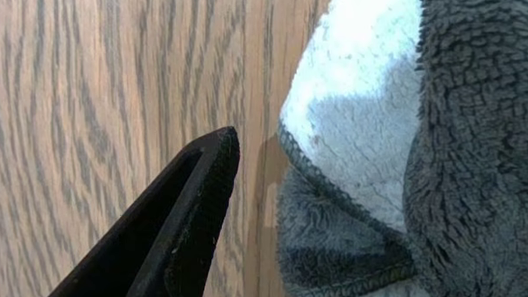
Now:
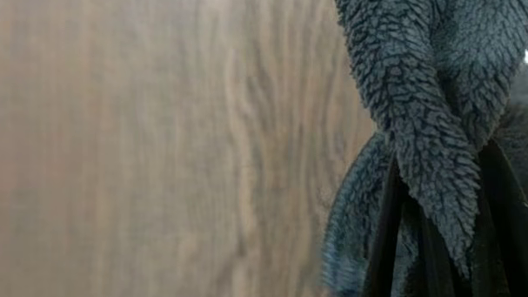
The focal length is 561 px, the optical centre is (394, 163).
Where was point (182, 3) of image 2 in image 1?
out of view
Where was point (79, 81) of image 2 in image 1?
out of view
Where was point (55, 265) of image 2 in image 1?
out of view
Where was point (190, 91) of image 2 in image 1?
out of view
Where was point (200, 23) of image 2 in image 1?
out of view
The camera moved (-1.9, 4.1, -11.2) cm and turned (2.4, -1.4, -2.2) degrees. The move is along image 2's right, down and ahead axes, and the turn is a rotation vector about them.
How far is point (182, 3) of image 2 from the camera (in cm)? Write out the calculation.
Same point in image 1: out of view, so can't triangulate
Depth: about 28.6 cm
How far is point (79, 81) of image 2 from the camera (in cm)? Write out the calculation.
Same point in image 1: out of view, so can't triangulate
Depth: about 30.4 cm
